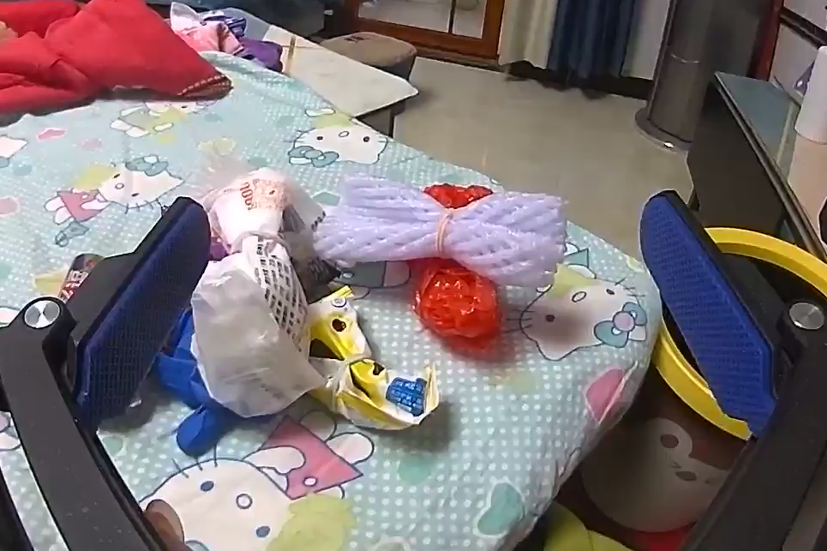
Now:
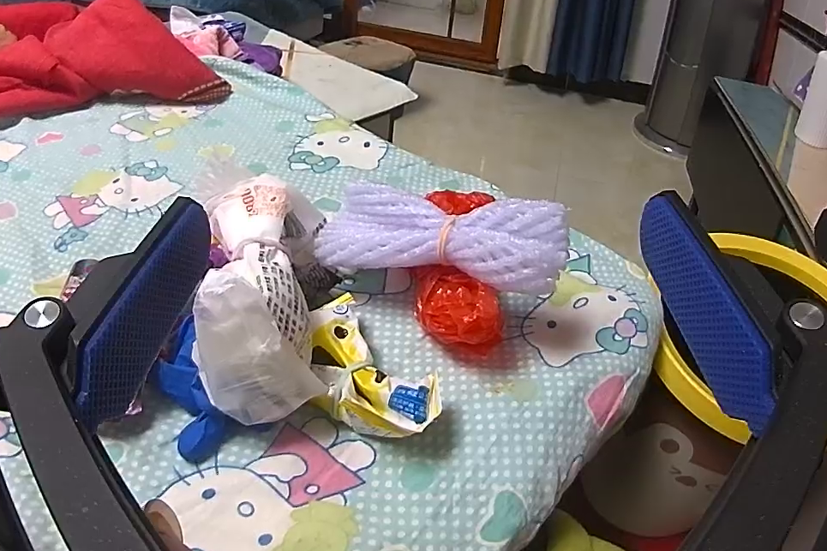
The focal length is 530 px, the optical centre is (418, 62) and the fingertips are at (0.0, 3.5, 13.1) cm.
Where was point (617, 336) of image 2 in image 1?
[615, 329]
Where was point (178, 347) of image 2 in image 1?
[177, 340]
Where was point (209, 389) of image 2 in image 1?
[208, 382]
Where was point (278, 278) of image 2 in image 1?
[276, 270]
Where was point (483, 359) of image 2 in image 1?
[481, 352]
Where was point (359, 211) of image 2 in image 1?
[358, 204]
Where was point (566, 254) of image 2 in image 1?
[563, 248]
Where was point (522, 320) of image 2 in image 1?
[520, 314]
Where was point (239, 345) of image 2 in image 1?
[237, 338]
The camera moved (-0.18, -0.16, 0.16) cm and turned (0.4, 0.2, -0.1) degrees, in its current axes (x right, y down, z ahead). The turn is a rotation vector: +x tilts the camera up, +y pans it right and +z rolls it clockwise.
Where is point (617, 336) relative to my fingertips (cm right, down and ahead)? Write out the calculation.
Match in image 1: (615, 329)
Lens distortion: too large to triangulate
Depth ≈ 28.1 cm
Right of the camera ≈ 12.4 cm
Down from the camera ≈ 17.1 cm
From the fingertips = (right, down, depth) - fingertips = (12.4, 17.1, 28.1) - (0.0, 3.5, 13.1) = (12.4, 13.6, 15.0) cm
Is that point where the fingertips would close? no
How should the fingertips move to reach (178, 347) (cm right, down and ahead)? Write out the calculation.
Match in image 1: (177, 340)
Lens distortion: too large to triangulate
Depth ≈ 22.7 cm
Right of the camera ≈ -12.6 cm
Down from the camera ≈ 15.0 cm
From the fingertips = (right, down, depth) - fingertips = (-12.6, 15.0, 22.7) - (0.0, 3.5, 13.1) = (-12.6, 11.5, 9.6) cm
Is that point where the fingertips would close? no
